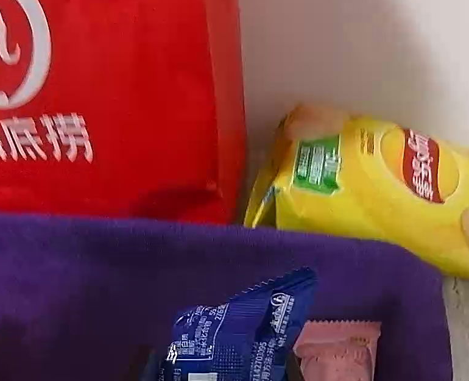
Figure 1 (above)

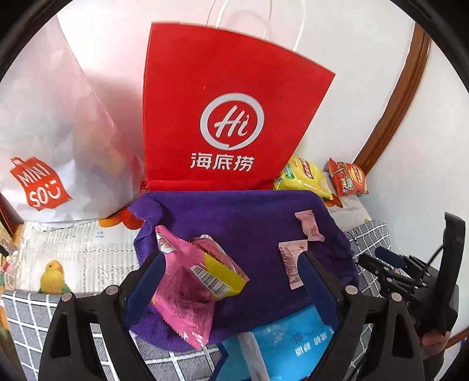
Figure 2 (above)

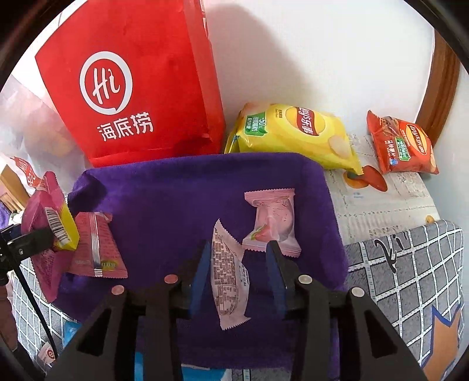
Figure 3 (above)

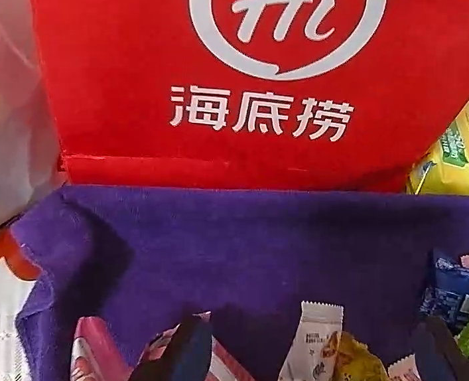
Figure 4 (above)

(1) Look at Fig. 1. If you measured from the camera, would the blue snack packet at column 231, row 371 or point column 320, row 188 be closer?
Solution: The blue snack packet at column 231, row 371
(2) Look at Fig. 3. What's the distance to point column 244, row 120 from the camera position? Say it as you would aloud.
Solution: Twenty-two centimetres
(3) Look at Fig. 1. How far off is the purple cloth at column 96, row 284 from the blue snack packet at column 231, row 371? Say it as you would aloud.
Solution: Fourteen centimetres
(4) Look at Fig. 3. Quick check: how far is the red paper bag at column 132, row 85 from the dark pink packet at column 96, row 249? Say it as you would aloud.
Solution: Eighteen centimetres
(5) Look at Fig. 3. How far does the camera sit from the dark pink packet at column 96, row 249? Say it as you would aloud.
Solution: Fourteen centimetres
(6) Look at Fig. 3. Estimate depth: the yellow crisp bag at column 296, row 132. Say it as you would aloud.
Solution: Twenty-two centimetres
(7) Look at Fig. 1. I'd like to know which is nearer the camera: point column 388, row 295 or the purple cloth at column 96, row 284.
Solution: Point column 388, row 295
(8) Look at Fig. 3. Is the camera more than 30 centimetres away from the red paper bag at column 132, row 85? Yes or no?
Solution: No
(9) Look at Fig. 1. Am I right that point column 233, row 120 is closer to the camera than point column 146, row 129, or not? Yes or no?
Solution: No
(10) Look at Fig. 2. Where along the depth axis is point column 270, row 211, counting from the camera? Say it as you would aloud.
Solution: Thirty-three centimetres
